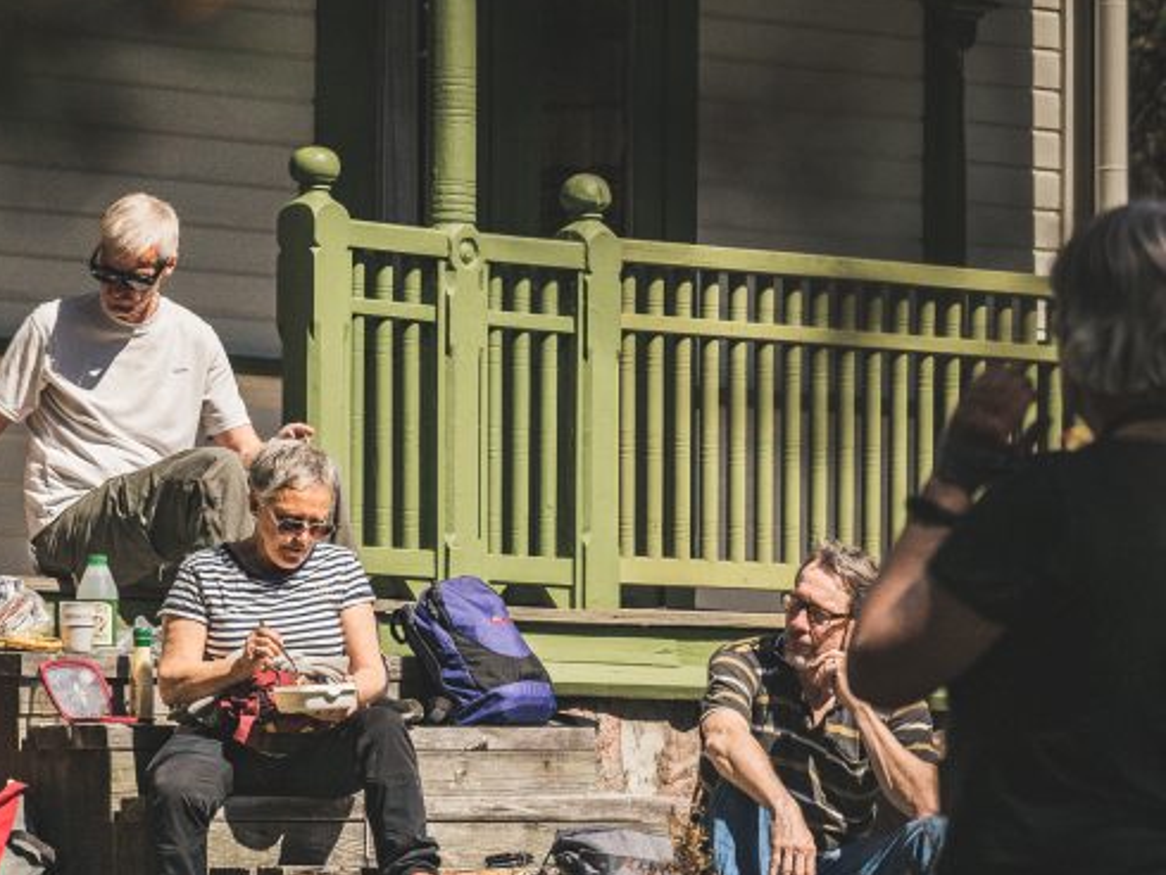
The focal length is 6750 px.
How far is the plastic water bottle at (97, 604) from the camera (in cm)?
1987.5
